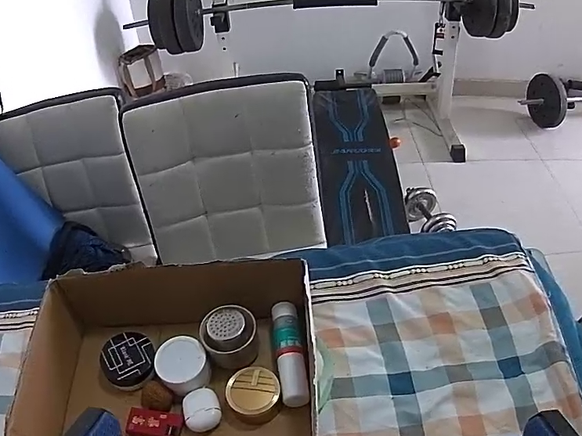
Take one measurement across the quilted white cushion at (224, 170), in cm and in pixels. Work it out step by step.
Real size ≈ 37.0 cm
Edges: (137, 181), (313, 159)
Size in the image = √((313 − 137)² + (181 − 159)²) = 177 px
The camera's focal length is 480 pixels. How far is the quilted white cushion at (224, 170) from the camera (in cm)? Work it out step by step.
Distance = focal length × real size / size in the image = 480 × 37.0 / 177 = 100.3 cm
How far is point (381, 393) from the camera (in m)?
0.55
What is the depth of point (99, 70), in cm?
165.7
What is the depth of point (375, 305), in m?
0.63
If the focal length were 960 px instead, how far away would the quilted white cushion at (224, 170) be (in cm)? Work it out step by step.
Distance = focal length × real size / size in the image = 960 × 37.0 / 177 = 200.7 cm
